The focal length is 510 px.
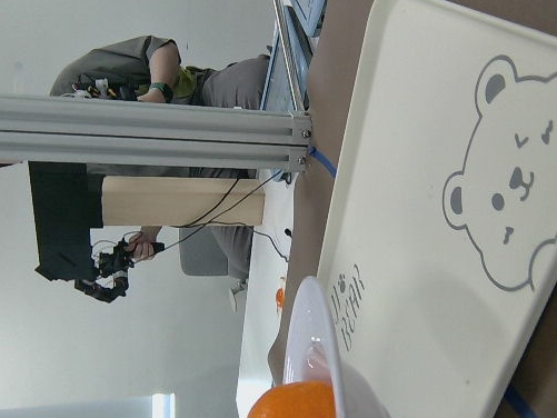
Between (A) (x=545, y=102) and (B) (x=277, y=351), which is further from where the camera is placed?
(B) (x=277, y=351)

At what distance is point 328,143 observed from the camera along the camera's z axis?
53.8 cm

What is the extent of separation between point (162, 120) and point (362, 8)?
224mm

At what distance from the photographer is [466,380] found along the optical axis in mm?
299

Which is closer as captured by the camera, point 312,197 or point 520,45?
point 520,45

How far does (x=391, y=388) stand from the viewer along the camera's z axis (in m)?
0.39

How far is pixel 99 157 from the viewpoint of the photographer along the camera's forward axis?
0.54 meters

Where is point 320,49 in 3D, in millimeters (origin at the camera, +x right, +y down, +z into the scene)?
(47, -177, 573)

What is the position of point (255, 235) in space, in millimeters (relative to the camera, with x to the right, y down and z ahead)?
(-61, 69, 1360)

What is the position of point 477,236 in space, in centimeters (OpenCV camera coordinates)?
(11.5, 1.6, 29.1)

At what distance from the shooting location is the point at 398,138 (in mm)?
390

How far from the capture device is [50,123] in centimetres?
51.4

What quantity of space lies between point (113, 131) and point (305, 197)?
0.22 meters

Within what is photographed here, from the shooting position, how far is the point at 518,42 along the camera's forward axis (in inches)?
10.36

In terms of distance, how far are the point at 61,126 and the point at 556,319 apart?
46.3 cm

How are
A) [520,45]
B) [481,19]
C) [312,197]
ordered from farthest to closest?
1. [312,197]
2. [481,19]
3. [520,45]

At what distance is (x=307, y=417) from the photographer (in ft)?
0.61

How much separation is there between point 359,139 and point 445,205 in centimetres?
15.2

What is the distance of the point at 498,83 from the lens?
0.28 m

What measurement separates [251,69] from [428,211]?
1097mm

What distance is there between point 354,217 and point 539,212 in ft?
0.76

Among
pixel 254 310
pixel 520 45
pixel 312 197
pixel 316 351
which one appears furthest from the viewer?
pixel 254 310

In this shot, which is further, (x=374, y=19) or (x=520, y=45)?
(x=374, y=19)
